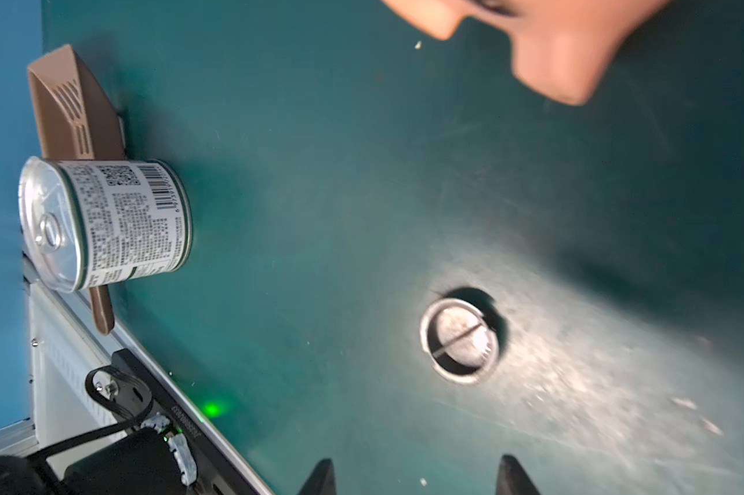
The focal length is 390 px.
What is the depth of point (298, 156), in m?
0.200
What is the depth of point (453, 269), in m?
0.167
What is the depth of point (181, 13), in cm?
22.9
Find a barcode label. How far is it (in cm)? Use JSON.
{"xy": [161, 188], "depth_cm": 24.3}
